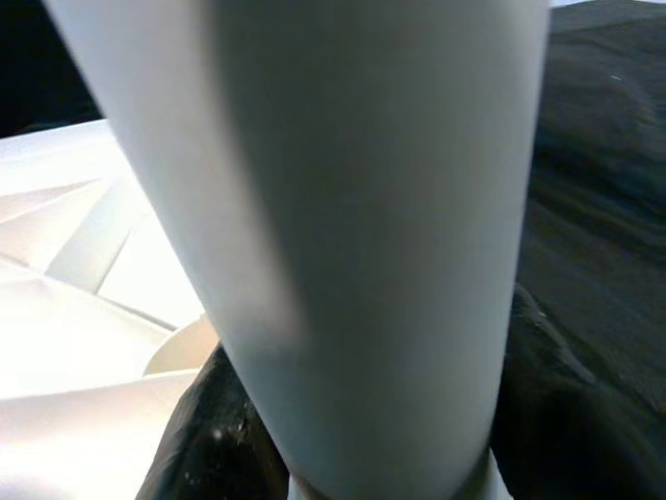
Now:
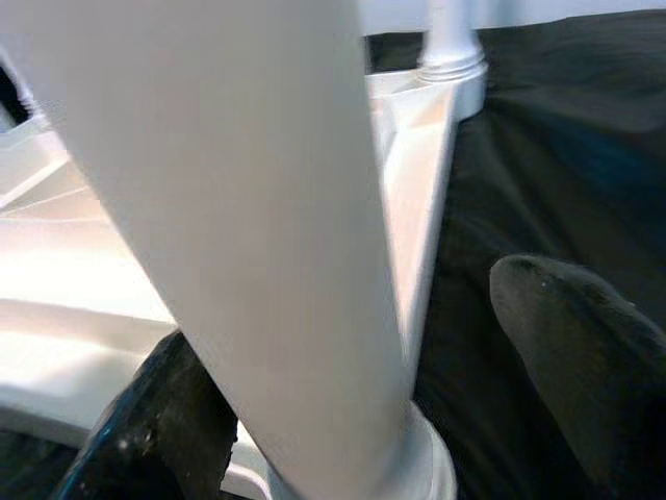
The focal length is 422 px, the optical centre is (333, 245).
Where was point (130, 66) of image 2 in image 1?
out of view
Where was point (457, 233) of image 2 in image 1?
hidden
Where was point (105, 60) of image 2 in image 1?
out of view
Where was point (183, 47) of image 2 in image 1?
out of view
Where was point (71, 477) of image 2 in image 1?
on the gripper
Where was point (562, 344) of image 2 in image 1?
on the gripper
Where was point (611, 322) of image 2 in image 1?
on the gripper
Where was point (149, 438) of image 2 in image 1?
on the gripper
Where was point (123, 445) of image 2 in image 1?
on the gripper
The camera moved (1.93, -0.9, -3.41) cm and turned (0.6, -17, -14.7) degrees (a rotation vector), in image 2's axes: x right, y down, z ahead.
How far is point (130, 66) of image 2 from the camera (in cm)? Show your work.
Match in image 1: out of view, so can't triangulate
Depth by eye ≈ 4.2 cm
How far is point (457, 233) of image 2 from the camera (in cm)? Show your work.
Match in image 1: hidden, so can't triangulate
Depth by eye ≈ 24.4 cm
